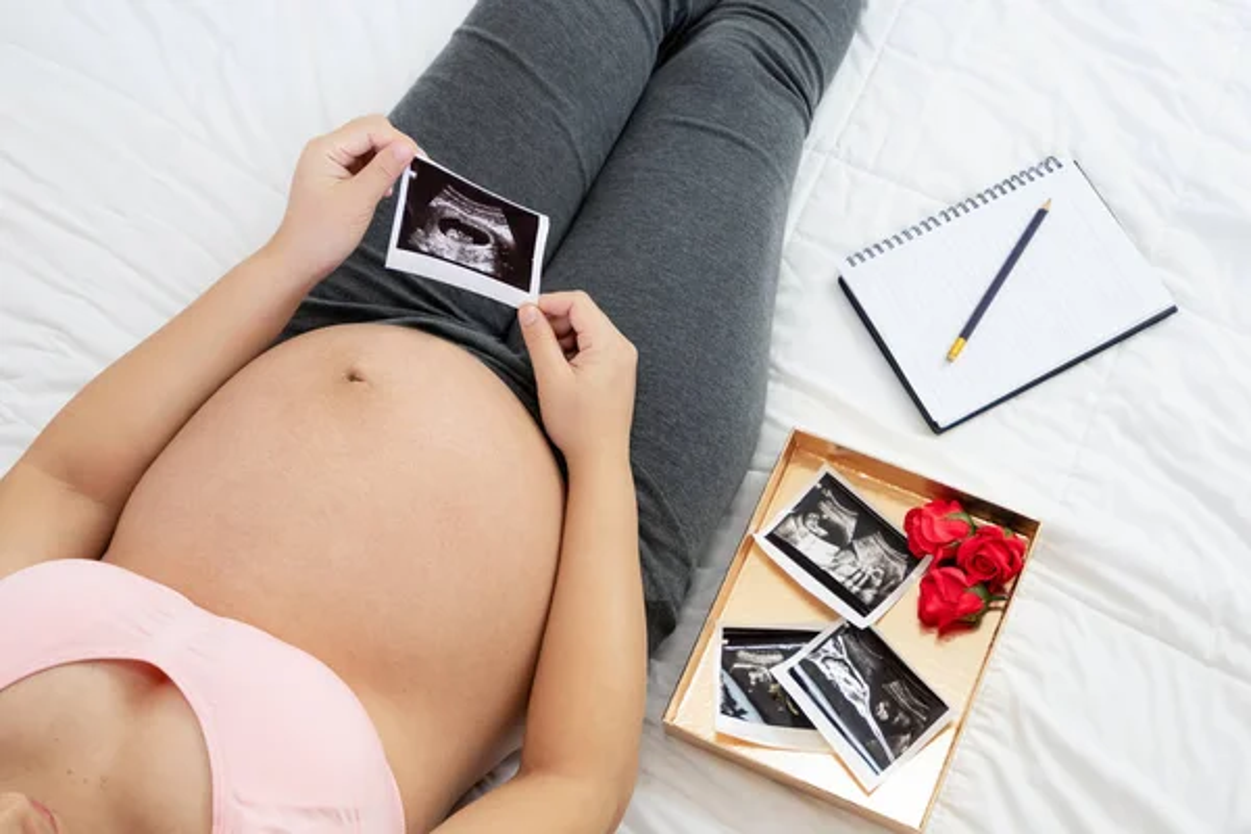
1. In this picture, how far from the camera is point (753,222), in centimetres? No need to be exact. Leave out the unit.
142
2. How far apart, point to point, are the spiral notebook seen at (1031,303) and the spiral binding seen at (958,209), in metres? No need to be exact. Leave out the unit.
0.11
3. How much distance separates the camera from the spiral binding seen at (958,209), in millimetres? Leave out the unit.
1523
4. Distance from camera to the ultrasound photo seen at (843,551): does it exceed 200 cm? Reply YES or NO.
NO
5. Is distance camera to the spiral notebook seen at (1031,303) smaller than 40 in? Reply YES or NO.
NO
